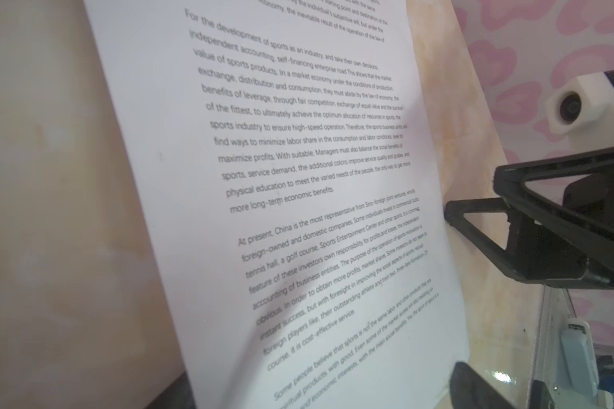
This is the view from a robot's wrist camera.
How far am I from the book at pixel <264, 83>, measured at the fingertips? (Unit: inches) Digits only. 4.7
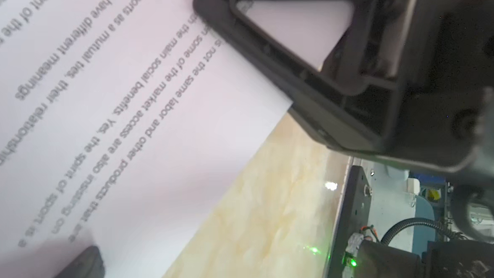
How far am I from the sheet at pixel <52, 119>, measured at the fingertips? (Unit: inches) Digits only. 2.7
